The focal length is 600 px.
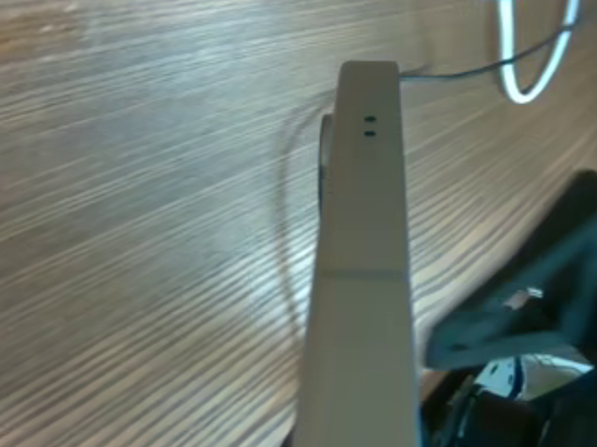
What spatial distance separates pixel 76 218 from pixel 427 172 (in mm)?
282

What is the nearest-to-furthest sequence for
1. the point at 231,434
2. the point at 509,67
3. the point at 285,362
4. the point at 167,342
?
1. the point at 167,342
2. the point at 231,434
3. the point at 285,362
4. the point at 509,67

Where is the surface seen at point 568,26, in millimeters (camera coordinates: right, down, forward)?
(291, -213, 620)

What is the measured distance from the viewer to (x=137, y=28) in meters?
0.268

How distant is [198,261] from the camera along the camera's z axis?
312 millimetres

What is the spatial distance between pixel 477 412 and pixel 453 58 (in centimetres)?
29.9

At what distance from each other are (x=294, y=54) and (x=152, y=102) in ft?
0.311

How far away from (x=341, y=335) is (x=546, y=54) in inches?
24.06

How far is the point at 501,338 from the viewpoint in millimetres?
178

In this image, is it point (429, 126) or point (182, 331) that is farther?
point (429, 126)

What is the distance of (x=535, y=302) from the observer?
0.639 ft

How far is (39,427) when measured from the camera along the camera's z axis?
26.3cm

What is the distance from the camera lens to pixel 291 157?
0.349m

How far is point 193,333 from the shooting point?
31.6 centimetres

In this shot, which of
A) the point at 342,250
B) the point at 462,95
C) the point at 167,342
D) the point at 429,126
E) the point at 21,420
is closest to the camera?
the point at 342,250

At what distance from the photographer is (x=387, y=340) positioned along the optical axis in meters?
0.070

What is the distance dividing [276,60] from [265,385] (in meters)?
0.189

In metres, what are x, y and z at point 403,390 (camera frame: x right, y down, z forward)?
(0.012, 0.018, 0.064)

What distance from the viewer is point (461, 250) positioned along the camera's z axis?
525 mm

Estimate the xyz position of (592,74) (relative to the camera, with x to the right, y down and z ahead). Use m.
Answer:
(0.368, -0.187, 0.716)

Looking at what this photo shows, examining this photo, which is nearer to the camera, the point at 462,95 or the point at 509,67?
the point at 462,95

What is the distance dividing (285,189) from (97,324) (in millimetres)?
127
